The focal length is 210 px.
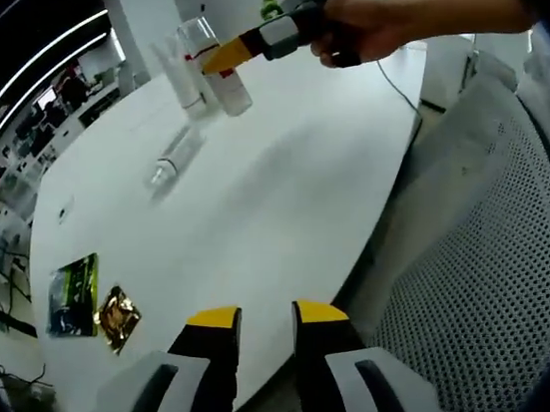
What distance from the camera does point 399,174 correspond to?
0.233 meters

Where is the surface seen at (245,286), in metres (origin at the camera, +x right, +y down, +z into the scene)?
(-0.025, 0.070, 0.172)

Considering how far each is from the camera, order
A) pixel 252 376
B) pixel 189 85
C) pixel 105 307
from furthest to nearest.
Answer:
pixel 189 85 → pixel 105 307 → pixel 252 376

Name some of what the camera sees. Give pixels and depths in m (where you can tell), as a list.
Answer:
- shiny gold sachet (118, 317): 0.158 m
- clear plastic bottle (174, 157)
- green packet (74, 293)

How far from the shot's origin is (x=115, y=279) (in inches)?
7.39

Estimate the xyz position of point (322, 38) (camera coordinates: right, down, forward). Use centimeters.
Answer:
(5.5, -18.3, 17.4)

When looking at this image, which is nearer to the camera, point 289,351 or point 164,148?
point 289,351

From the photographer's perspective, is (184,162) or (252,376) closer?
(252,376)

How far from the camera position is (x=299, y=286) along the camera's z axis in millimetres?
166

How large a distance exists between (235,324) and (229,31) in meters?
3.380

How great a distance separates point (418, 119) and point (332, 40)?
0.227 m

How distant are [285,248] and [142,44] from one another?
2957mm

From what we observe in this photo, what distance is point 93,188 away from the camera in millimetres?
314

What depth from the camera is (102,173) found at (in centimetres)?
33.9

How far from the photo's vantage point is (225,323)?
8.5 centimetres

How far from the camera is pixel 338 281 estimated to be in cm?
16.3

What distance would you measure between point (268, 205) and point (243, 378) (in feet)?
0.551

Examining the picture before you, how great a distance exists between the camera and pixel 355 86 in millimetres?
376
